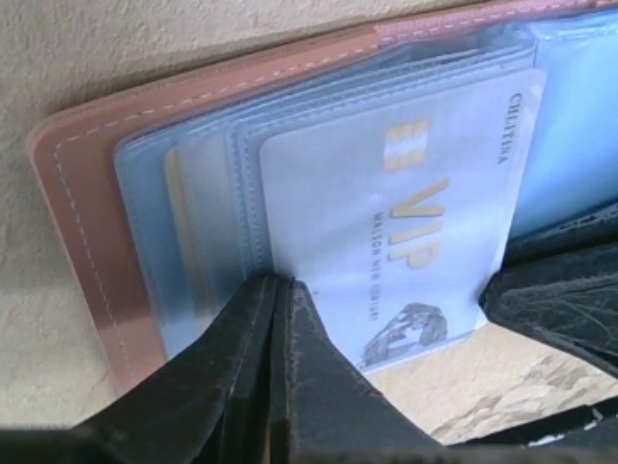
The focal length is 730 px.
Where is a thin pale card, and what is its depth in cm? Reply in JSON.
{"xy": [389, 181], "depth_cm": 14.0}
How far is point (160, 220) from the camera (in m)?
0.127
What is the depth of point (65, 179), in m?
0.115
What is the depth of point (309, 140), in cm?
12.6
